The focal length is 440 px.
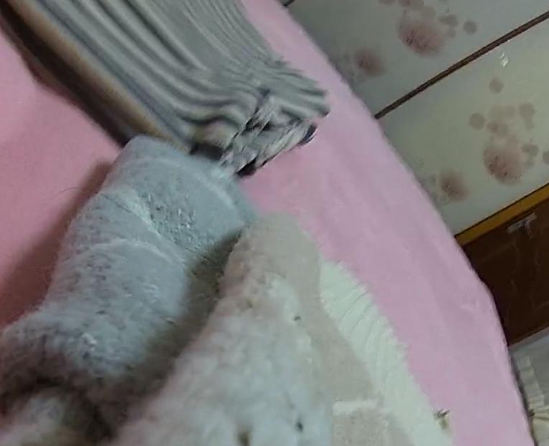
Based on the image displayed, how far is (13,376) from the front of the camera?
0.065 meters

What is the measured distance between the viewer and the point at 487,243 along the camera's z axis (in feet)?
8.730

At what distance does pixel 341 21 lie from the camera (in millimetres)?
1978

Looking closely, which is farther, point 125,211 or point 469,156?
point 469,156

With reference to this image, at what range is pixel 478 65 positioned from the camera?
72.68 inches

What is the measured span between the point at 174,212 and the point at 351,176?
1.456 ft

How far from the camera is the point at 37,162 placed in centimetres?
14.5

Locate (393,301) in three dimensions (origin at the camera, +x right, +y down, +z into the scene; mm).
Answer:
(112, 70, 399)

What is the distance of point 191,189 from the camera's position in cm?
16.0

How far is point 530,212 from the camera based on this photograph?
2.521m

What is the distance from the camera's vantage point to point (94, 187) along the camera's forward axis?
160 mm

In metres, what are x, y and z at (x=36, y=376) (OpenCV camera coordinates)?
(-0.042, 0.025, 0.065)

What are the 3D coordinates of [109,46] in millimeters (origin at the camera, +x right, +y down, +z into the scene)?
(-80, -93, 201)

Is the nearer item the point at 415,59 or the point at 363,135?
the point at 363,135

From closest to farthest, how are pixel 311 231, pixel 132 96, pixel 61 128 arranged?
pixel 61 128 → pixel 132 96 → pixel 311 231

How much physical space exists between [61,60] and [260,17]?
76.6cm

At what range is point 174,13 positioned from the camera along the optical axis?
0.909ft

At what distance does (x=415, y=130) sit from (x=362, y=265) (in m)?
1.818

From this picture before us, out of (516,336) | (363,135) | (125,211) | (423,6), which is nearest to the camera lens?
(125,211)

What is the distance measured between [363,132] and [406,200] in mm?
189

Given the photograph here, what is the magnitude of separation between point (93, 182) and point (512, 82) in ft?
7.060

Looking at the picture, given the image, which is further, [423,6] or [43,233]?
[423,6]

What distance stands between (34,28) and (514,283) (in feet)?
10.094
